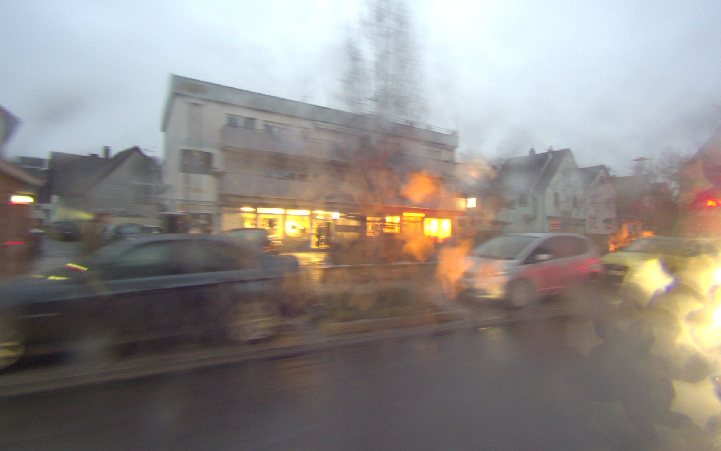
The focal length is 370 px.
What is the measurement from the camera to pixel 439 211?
31.9 meters

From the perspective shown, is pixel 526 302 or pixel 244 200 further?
pixel 244 200

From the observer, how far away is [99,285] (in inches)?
168

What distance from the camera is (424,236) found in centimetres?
1531

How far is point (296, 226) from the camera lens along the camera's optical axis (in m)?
31.3

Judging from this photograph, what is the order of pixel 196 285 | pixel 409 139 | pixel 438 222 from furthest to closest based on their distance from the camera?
pixel 438 222 > pixel 409 139 > pixel 196 285

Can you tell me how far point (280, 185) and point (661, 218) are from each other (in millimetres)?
24170

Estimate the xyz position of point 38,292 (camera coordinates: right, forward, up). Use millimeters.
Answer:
(-3483, 4040, -698)

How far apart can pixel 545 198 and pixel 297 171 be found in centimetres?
2840

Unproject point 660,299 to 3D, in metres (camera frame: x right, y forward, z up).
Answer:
(7.53, 9.29, -1.78)

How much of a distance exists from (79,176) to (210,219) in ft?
100.0

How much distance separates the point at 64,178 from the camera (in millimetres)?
41989

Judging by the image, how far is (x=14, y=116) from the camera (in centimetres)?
1808

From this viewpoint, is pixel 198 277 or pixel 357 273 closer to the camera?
pixel 198 277

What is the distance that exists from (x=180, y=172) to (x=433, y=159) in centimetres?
1930

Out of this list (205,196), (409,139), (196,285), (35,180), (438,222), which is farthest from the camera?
(438,222)

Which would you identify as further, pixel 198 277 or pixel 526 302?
pixel 526 302

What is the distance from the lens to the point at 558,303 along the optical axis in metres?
7.81

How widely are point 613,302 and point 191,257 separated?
10.6 meters

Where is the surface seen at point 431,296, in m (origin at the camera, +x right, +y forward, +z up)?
(1.56, 8.18, -1.50)

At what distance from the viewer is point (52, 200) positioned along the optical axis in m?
44.5

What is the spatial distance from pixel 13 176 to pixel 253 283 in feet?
33.0

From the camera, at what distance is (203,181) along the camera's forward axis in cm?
2344
